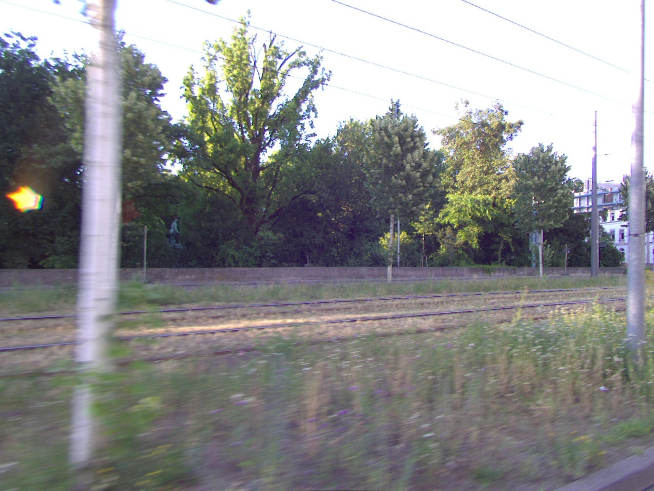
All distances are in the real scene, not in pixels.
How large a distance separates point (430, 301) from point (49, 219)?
775 inches

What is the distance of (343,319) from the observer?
7.63 meters

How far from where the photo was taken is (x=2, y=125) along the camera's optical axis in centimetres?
1980

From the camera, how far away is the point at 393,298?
11.2 metres

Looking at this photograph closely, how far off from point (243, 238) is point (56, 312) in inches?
695

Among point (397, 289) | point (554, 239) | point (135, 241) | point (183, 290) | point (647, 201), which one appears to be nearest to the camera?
point (183, 290)

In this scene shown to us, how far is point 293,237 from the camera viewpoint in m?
28.7

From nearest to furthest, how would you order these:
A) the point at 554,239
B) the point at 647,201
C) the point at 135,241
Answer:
the point at 135,241
the point at 647,201
the point at 554,239

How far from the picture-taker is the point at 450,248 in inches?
1406

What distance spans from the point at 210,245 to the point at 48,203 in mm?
8354

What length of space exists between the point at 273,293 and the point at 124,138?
5860 millimetres

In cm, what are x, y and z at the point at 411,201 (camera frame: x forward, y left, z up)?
(1640, -350, 171)

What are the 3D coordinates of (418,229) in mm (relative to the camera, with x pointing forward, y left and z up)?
(34376, -7921, 1325)

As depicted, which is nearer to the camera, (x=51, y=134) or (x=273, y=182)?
(x=51, y=134)

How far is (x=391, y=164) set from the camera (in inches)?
632

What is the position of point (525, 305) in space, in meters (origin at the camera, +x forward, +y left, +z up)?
(10.00, -5.04, -1.47)

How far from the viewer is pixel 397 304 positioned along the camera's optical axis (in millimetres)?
10043

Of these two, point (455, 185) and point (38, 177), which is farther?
point (455, 185)

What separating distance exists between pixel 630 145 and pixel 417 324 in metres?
4.01

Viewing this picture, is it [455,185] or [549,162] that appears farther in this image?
[455,185]

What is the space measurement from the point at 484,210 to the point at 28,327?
1356 inches

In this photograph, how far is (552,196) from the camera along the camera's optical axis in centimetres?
2035

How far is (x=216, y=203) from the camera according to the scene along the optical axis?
85.5 ft
